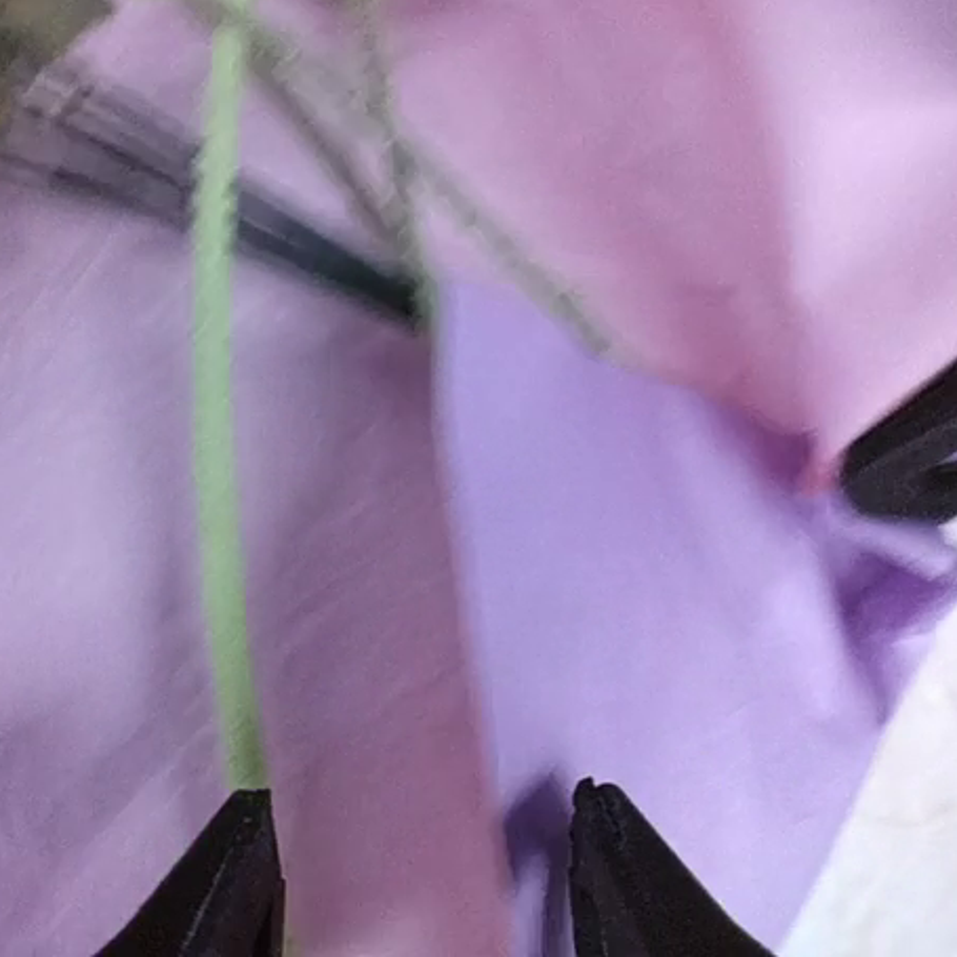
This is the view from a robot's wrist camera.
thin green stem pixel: (221, 474)
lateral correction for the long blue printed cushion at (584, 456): can't see any long blue printed cushion
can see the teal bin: false
